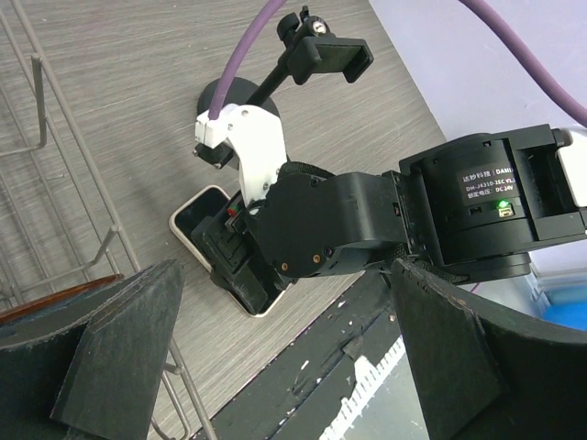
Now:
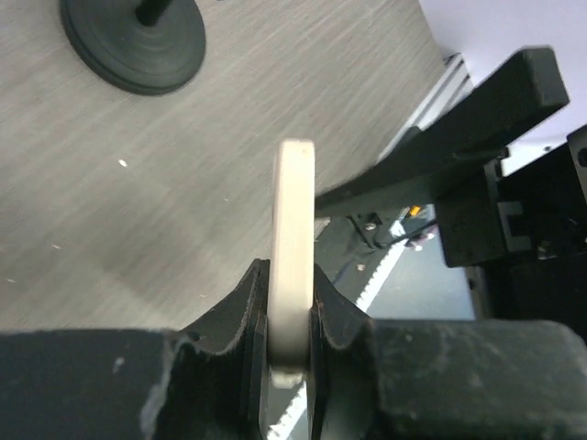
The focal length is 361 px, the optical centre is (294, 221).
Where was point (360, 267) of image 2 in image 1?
[392, 318]
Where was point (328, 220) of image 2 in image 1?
[363, 272]
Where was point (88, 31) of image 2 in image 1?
hidden
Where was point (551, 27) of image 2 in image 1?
hidden
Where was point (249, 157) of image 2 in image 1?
hidden
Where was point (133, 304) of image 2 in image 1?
[206, 298]
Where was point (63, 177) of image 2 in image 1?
[179, 198]
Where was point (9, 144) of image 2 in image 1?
[154, 173]
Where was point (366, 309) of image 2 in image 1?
[397, 361]
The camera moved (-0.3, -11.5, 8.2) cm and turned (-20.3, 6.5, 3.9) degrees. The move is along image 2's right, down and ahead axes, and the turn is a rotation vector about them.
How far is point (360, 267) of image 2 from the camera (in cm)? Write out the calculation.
Match in image 1: (392, 318)
Lens distortion: small
With the camera's turn undone = (392, 318) rotated by (20.3, -6.5, -3.9) degrees = (349, 182)
Parallax in y = 182 - 267 = -85 px
Pixels from centre = 182 - 221 = -39 px
Depth = (focal length * move down - pixels from centre * move ahead) / parallax = (361 * (-11.5) - (-39) * 8.2) / (-85) = (-4151.5 - (-319.8)) / (-85) = -3831.7 / (-85) = 45.1 cm
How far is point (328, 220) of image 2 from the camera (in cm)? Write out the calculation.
Match in image 1: (363, 272)
Lens distortion: small
With the camera's turn undone = (363, 272) rotated by (20.3, -6.5, -3.9) degrees = (320, 139)
Parallax in y = 139 - 220 = -81 px
Pixels from centre = 139 - 221 = -82 px
Depth = (focal length * move down - pixels from centre * move ahead) / parallax = (361 * (-11.5) - (-82) * 8.2) / (-81) = (-4151.5 - (-672.4)) / (-81) = -3479.1 / (-81) = 43.0 cm
